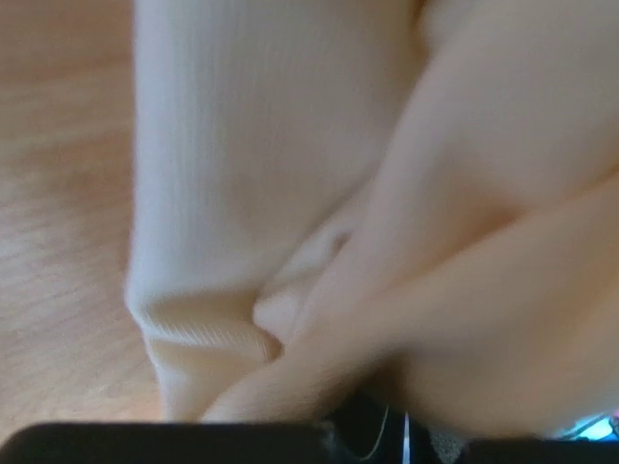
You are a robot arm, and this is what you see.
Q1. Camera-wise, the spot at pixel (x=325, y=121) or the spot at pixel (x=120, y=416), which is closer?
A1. the spot at pixel (x=325, y=121)

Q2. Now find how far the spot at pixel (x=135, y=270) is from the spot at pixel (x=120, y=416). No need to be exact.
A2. 6cm

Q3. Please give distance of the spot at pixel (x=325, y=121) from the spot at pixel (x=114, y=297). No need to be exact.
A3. 4cm

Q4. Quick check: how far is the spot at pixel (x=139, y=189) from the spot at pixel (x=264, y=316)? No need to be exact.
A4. 3cm

